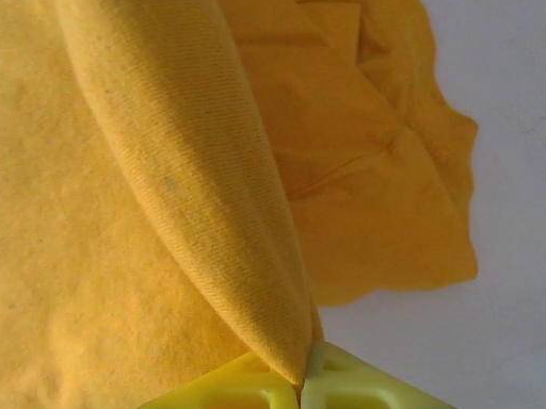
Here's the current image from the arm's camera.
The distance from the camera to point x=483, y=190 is 209 millimetres.
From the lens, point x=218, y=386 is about 72 millimetres away.
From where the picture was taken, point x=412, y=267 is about 195 millimetres away.
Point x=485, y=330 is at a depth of 204 millimetres.
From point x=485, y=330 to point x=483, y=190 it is 71 millimetres.
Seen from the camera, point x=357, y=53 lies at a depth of 202 millimetres.
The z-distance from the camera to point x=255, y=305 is 73 millimetres.
